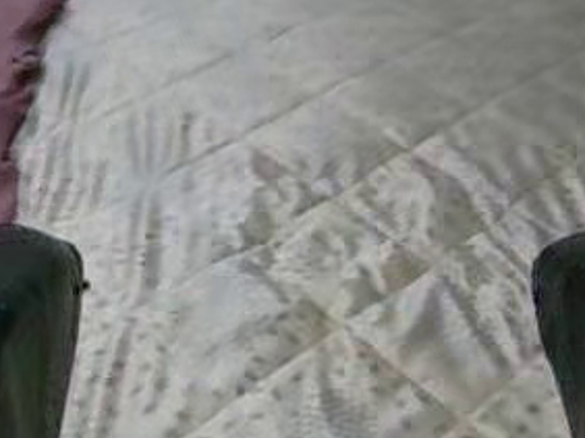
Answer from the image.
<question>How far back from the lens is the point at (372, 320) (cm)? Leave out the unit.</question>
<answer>55.5</answer>
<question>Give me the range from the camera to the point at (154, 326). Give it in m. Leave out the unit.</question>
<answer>0.531</answer>
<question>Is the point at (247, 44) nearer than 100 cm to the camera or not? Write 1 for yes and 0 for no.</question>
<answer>1</answer>
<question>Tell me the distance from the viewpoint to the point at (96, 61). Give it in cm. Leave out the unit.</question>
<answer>74.5</answer>
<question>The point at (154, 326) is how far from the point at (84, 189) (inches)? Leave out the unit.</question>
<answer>5.6</answer>
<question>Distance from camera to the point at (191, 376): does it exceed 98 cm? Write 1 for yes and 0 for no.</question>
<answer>0</answer>
